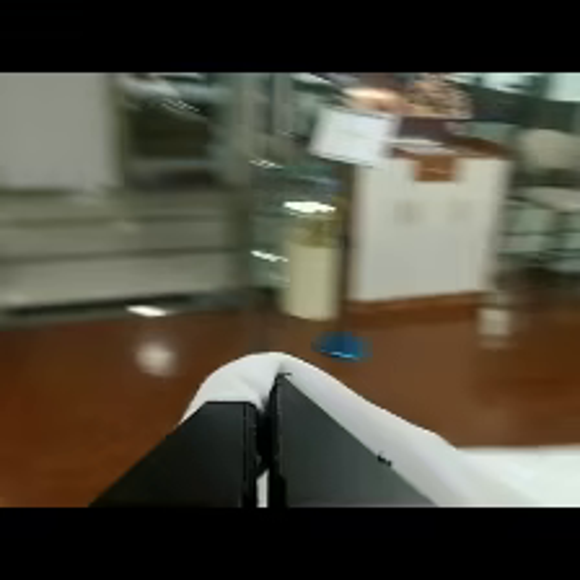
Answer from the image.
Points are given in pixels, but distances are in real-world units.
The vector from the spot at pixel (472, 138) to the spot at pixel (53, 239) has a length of 40.2 inches.
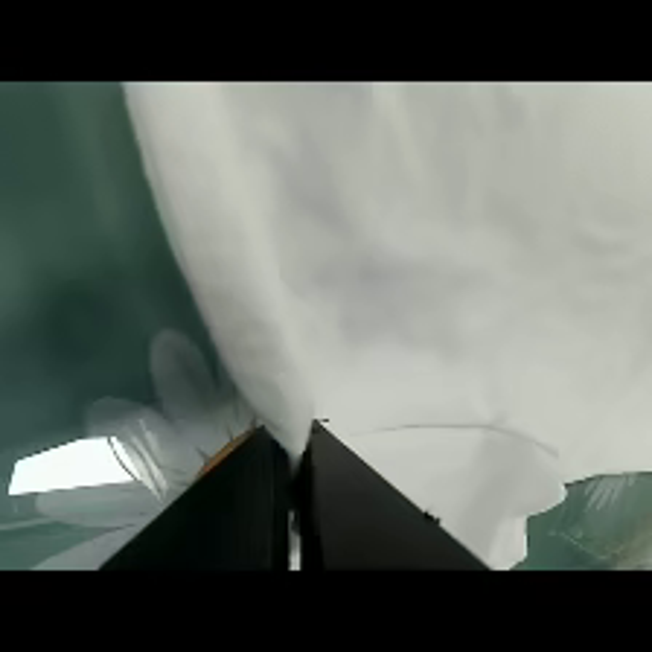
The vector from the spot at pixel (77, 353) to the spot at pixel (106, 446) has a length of 1.0 inches.
